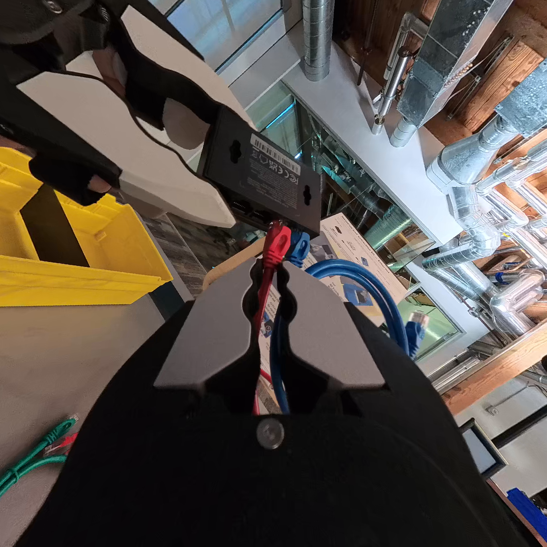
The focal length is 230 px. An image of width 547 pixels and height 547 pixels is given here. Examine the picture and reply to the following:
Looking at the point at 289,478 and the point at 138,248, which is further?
the point at 138,248

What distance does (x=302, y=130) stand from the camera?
4.841 metres

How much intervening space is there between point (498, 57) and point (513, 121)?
86.0 centimetres

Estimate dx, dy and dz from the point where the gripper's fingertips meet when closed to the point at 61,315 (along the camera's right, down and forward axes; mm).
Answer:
(-310, 68, 192)

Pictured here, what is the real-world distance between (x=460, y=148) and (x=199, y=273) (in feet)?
9.923

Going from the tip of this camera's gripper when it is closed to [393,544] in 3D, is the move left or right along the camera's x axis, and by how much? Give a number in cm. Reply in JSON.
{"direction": "right", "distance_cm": 2.1}

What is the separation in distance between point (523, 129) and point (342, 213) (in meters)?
1.977

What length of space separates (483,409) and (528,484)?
126.3 centimetres

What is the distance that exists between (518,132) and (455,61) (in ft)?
2.304

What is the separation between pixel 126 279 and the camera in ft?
1.202

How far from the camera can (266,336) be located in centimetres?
46.7

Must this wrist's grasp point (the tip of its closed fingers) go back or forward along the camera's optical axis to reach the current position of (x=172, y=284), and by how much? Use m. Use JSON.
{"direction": "forward", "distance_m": 0.509}

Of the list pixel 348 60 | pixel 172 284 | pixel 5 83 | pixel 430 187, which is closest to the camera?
pixel 5 83

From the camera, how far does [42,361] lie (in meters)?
0.281

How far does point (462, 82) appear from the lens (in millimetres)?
2232

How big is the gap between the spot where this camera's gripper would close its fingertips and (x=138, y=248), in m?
0.440

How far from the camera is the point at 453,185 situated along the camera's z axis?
2.382 meters

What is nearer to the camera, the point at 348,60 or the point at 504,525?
the point at 504,525

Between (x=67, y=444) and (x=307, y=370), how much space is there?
0.334 metres

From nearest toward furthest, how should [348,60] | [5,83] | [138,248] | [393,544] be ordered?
1. [393,544]
2. [5,83]
3. [138,248]
4. [348,60]

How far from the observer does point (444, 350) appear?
3.630 meters

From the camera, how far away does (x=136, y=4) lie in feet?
0.380

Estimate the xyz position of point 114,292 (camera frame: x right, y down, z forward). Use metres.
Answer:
(-0.268, 0.032, 0.387)

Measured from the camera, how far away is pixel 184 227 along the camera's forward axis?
368.8cm

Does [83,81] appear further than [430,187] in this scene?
No

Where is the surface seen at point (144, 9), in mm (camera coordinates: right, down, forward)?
(-66, -135, 118)

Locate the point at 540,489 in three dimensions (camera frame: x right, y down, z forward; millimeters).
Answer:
(4373, 3529, 3758)
